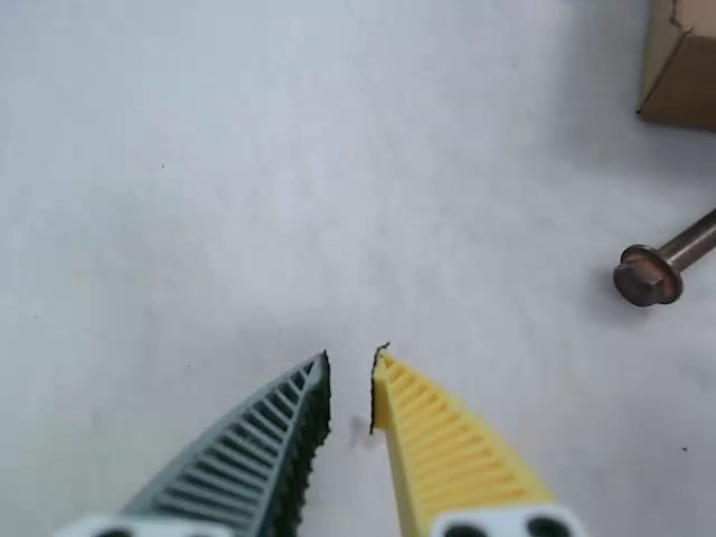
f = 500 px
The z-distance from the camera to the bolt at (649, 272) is 14.0 cm.
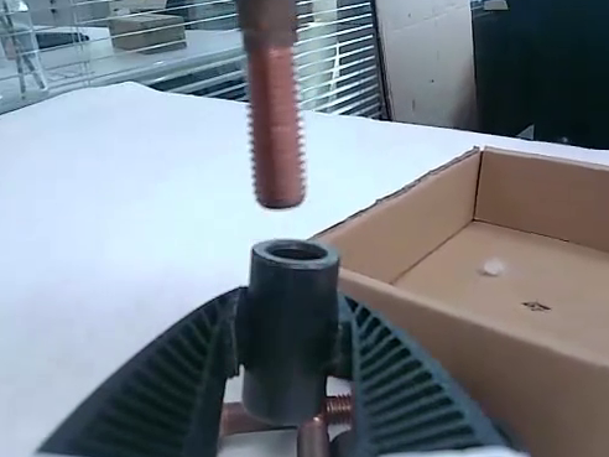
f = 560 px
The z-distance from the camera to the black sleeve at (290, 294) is 11.7 cm.
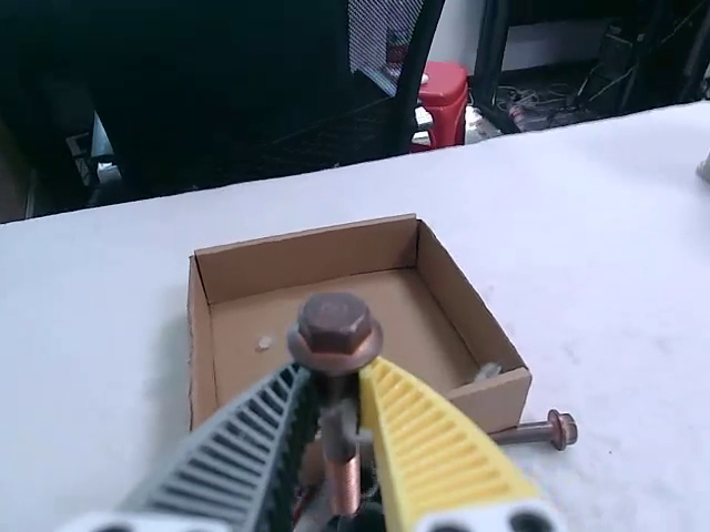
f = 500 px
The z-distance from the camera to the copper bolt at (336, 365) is 11.5 cm.
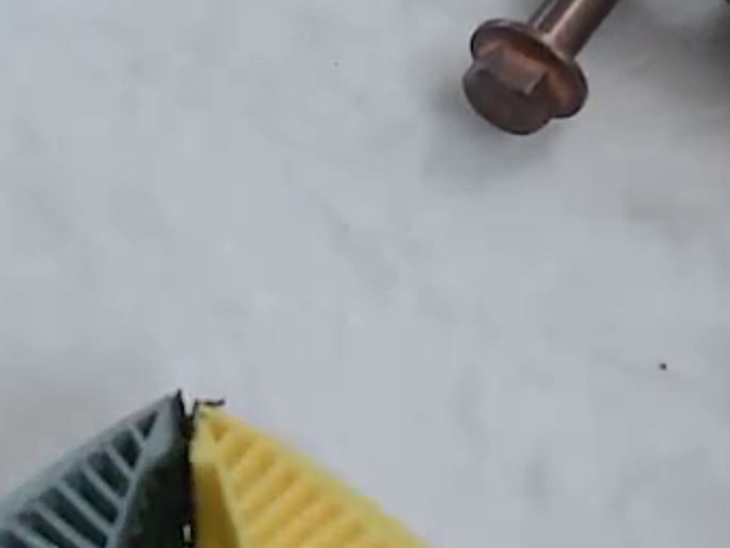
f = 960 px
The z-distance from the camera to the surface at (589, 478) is 14.9 cm.
